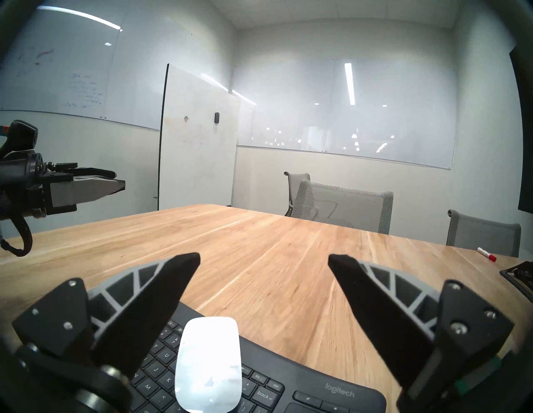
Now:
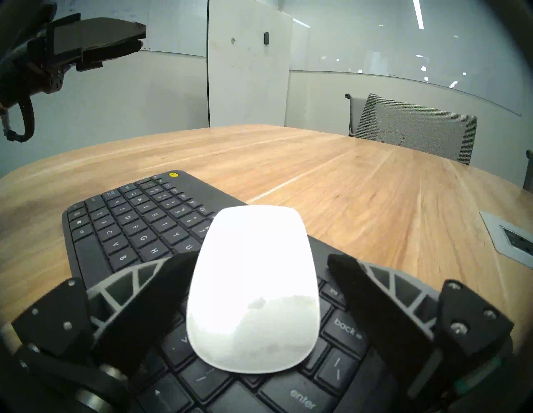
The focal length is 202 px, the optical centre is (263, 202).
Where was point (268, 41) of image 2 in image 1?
[218, 120]
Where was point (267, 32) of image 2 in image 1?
[217, 113]
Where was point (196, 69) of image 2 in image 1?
[149, 141]
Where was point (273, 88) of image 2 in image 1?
[222, 161]
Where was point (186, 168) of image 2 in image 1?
hidden
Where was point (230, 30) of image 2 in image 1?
[184, 108]
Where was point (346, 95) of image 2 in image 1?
[285, 172]
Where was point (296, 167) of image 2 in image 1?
[238, 262]
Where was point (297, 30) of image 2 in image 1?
[244, 108]
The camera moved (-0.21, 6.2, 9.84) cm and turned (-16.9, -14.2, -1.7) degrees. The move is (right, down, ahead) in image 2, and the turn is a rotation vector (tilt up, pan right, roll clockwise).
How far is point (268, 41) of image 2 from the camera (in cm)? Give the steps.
Match in image 1: (218, 120)
Lens distortion: too large to triangulate
Estimated depth ≈ 205.1 cm
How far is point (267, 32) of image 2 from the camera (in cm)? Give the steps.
Match in image 1: (217, 113)
Lens distortion: too large to triangulate
Estimated depth ≈ 199.3 cm
